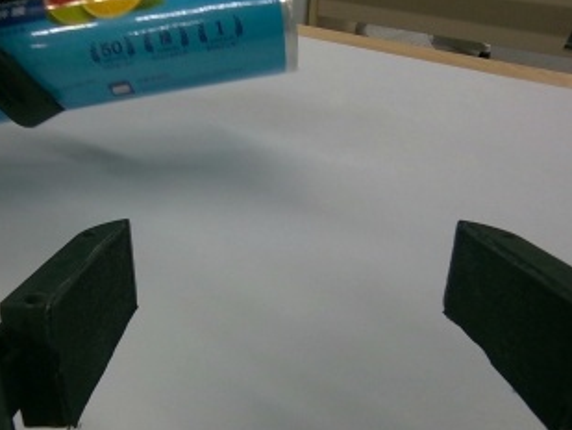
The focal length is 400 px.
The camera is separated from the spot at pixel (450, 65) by 0.436 meters.
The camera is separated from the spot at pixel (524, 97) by 0.357 meters.
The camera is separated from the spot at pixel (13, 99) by 0.191 meters.
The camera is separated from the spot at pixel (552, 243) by 0.227 meters.
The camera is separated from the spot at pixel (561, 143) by 0.304 meters.
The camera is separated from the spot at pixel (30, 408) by 0.063 meters.
